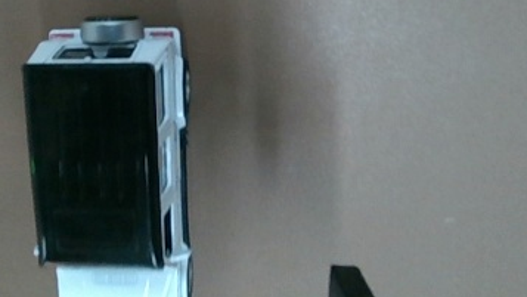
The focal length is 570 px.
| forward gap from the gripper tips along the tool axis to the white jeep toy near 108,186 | 0.028 m |
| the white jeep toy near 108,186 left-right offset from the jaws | left by 0.021 m |
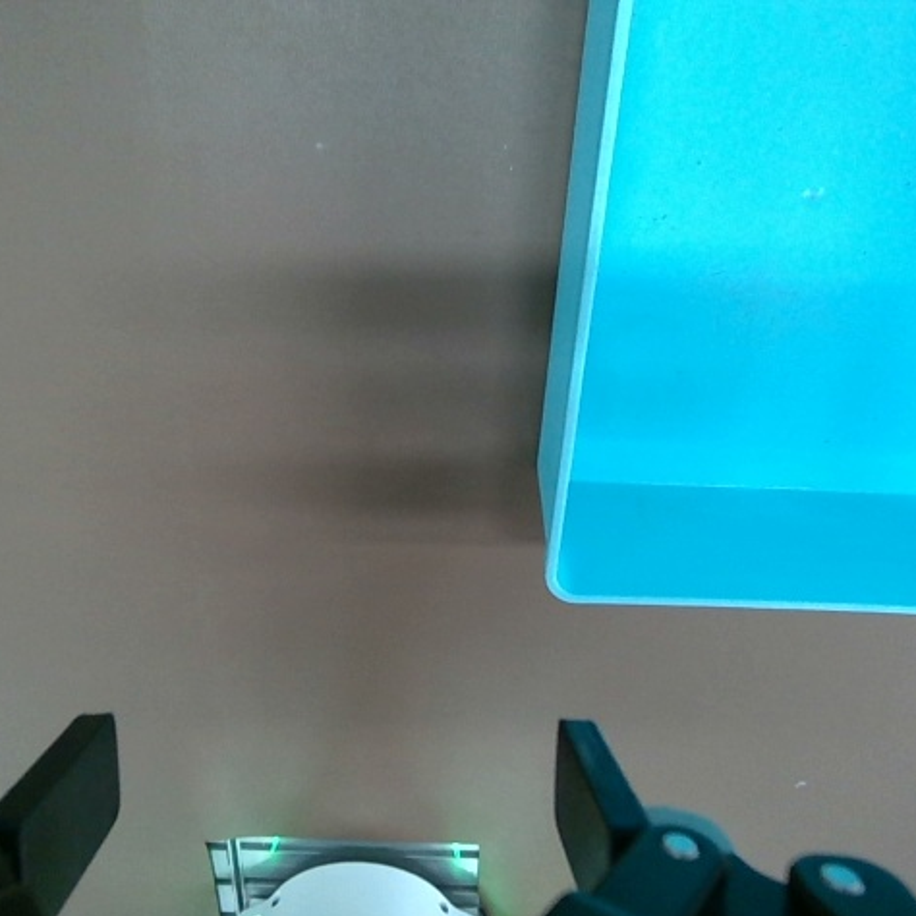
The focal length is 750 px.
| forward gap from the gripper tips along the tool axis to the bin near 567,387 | 0.137 m |
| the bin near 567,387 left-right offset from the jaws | right by 0.080 m |
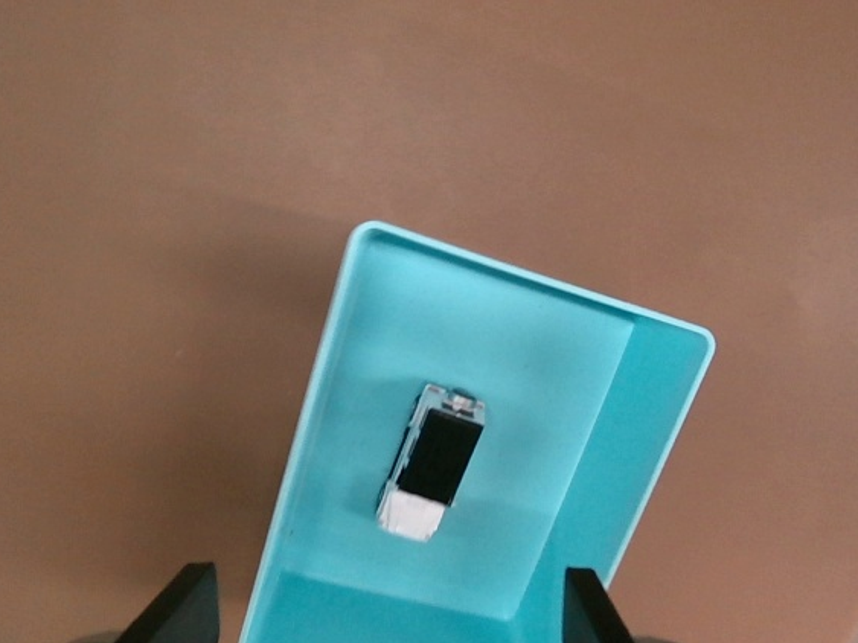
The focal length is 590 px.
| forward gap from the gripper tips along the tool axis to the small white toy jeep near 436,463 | 0.271 m |
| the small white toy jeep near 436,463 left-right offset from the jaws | right by 0.015 m |
